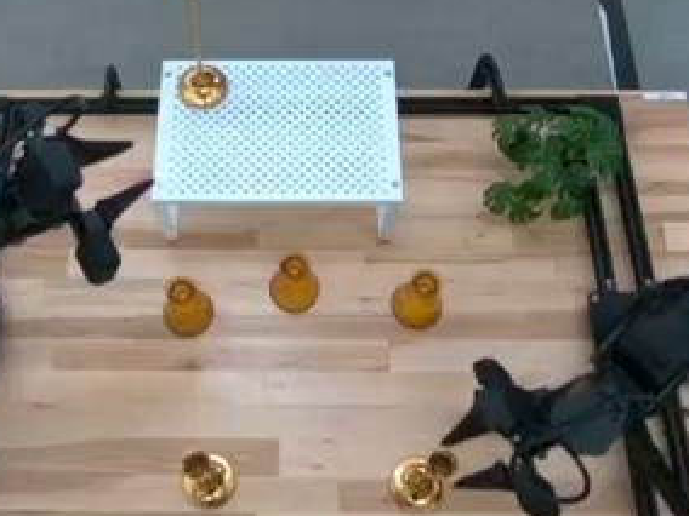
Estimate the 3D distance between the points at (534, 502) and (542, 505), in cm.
0.8
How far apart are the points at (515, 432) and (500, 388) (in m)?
0.047
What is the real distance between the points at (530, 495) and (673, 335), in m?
0.216
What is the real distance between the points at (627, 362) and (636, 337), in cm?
2.8
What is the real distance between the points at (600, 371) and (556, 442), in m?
0.097
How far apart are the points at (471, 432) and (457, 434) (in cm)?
1.8
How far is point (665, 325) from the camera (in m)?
0.773
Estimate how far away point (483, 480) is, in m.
0.842
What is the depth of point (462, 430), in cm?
89.5
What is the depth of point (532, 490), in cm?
78.7
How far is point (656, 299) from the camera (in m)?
0.885
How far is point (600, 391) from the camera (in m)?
0.739
